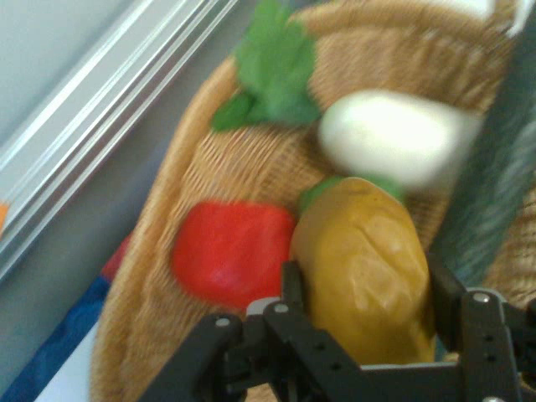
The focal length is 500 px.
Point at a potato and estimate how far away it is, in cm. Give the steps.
Position in the image: (364, 277)
Edges: (307, 296), (424, 259)
Apparent span = √((424 - 307)² + (296 - 259)²) = 123 px
Physical span ≈ 4.0 cm
Distance from the camera = focal length × physical span / apparent span = 500 × 4.0 / 123 = 16.3 cm
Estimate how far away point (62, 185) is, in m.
0.49
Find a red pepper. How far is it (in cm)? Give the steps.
Position in the image: (230, 252)
Edges: (220, 305), (239, 202)
Apparent span = √((239 - 220)² + (305 - 202)²) = 105 px
Physical span ≈ 6.2 cm
Distance from the camera = focal length × physical span / apparent span = 500 × 6.2 / 105 = 29.5 cm
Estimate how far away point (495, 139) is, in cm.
27.7
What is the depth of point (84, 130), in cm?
48.2
